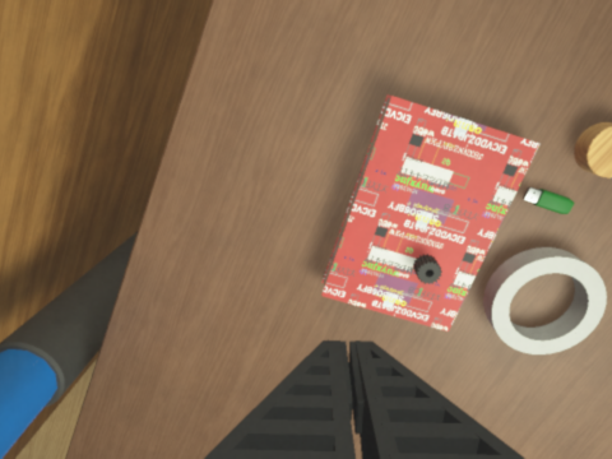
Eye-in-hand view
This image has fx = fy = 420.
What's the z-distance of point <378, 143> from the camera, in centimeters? Close to 35.7cm.
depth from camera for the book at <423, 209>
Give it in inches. It's about 14.8in away.
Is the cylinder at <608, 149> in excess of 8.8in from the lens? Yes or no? yes
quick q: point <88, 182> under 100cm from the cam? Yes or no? yes
